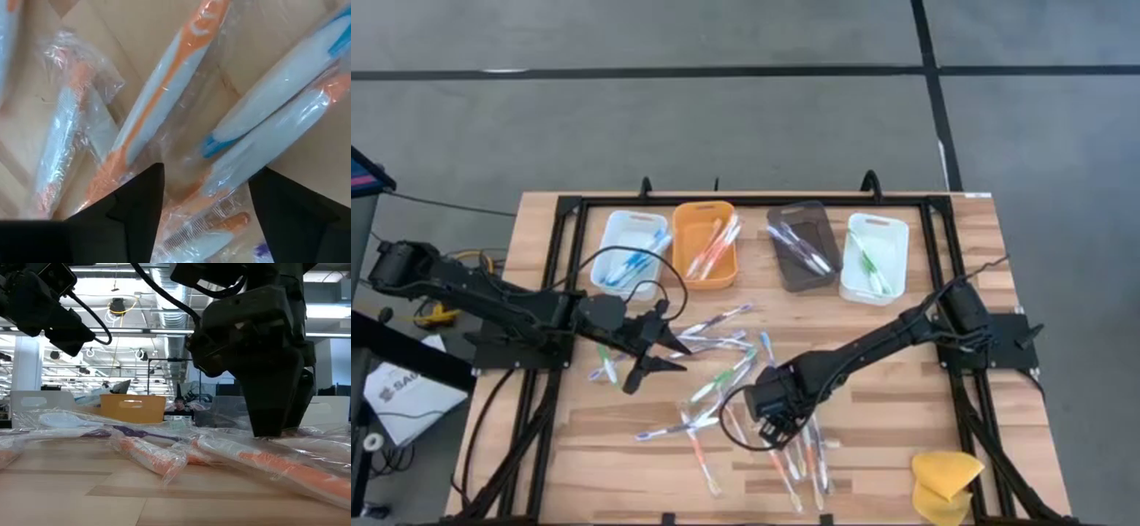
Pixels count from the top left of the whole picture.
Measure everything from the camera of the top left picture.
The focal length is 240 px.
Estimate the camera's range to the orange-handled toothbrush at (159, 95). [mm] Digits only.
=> 82
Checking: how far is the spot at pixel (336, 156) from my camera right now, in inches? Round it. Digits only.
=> 3
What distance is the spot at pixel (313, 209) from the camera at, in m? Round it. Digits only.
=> 0.06
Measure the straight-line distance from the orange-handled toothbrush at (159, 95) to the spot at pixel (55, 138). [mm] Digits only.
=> 49
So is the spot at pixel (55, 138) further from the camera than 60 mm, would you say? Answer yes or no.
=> Yes
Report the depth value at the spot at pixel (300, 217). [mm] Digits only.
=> 67
